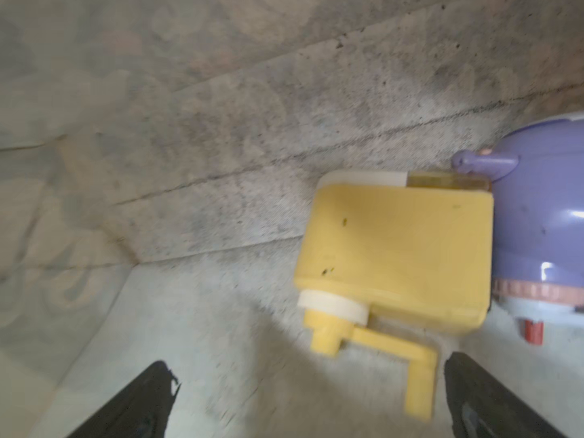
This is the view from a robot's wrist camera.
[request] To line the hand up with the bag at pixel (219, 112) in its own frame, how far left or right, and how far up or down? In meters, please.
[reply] Shift 0.046 m left and 0.061 m up.
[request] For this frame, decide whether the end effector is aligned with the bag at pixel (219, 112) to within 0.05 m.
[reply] No.
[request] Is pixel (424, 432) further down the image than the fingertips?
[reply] Yes.
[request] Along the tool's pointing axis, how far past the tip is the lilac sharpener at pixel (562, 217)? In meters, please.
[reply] 0.038 m along the approach axis.
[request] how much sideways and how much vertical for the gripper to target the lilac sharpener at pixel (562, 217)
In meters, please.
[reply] Go 0.112 m right and 0.036 m up.
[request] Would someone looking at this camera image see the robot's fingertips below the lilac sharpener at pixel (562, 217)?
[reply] Yes.
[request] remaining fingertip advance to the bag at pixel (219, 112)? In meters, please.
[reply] Approximately 0.139 m.
